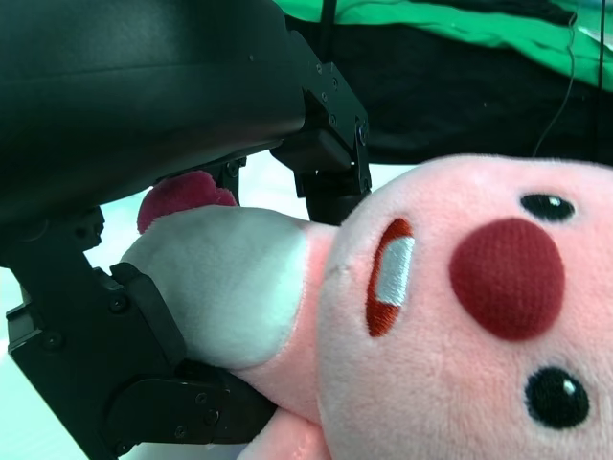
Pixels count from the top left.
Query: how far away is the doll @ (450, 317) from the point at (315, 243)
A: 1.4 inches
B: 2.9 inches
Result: A: 1.4 inches
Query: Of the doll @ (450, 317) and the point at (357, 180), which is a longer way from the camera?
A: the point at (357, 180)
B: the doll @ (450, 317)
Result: A: the point at (357, 180)
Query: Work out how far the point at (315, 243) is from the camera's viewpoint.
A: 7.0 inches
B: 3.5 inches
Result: B: 3.5 inches
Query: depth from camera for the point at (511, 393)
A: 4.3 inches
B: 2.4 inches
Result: B: 2.4 inches
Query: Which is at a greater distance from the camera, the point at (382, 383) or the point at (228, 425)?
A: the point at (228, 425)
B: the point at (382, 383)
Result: A: the point at (228, 425)
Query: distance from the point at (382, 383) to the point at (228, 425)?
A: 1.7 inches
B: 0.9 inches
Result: A: 1.7 inches
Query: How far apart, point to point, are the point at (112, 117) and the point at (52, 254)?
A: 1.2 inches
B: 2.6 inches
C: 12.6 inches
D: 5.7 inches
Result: A: 1.2 inches
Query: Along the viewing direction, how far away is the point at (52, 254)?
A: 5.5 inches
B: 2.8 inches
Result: B: 2.8 inches
